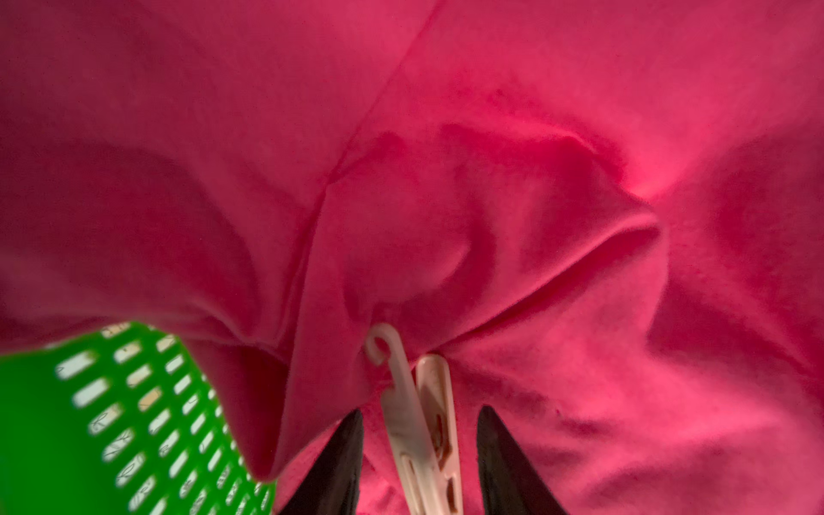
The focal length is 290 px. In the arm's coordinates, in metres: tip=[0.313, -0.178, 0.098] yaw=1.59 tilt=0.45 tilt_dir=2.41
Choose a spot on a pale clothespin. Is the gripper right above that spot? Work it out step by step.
Pale clothespin: pixel (422, 446)
Where the gripper would land: (416, 419)
Error right in the image ≈ -0.001 m
Error up in the image ≈ -0.002 m
Image right, in the arm's axes = (cos(yaw), sin(yaw)) = (cos(1.59), sin(1.59)) = (-0.019, 1.000)
Image up, in the arm's axes = (-sin(yaw), cos(yaw)) = (-1.000, -0.019)
Move = error right × image right + error up × image up = -0.001 × (-0.019, 1.000) + (-0.002) × (-1.000, -0.019) = (0.002, -0.001) m
New position = tip + move = (0.313, -0.178) + (0.002, -0.001) = (0.315, -0.179) m
Length of the move = √(0.002² + (-0.001)²) = 0.002 m
Lined up (within 0.02 m)? 0.002 < 0.02, so yes
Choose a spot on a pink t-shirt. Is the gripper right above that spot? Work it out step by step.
Pink t-shirt: pixel (490, 177)
Where the gripper would land: (416, 419)
Error right in the image ≈ 0.018 m
Error up in the image ≈ 0.073 m
Image right, in the arm's axes = (cos(yaw), sin(yaw)) = (cos(1.59), sin(1.59)) = (-0.019, 1.000)
Image up, in the arm's axes = (-sin(yaw), cos(yaw)) = (-1.000, -0.019)
Move = error right × image right + error up × image up = 0.018 × (-0.019, 1.000) + 0.073 × (-1.000, -0.019) = (-0.073, 0.017) m
New position = tip + move = (0.313, -0.178) + (-0.073, 0.017) = (0.240, -0.161) m
Length of the move = √((-0.073)² + 0.017²) = 0.075 m
Lined up (within 0.02 m)? 0.075 ≥ 0.02, so no
